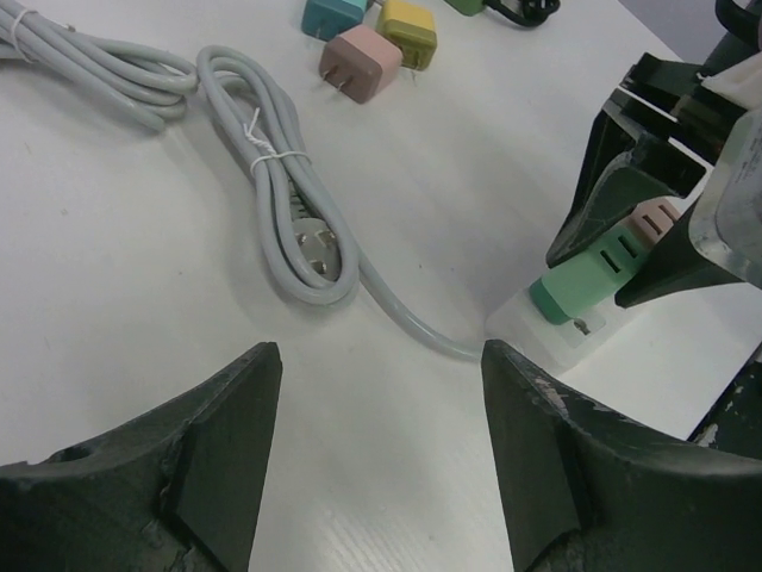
The green plug at pixel (592, 274) less wide than 1 cm? Reply YES or NO. Answer: NO
the green plug at pixel (592, 274) or the yellow plug at pixel (406, 26) nearer to camera Answer: the green plug
How long is the green plug at pixel (592, 274) from one end to the other in centimetres? Answer: 5.9 cm
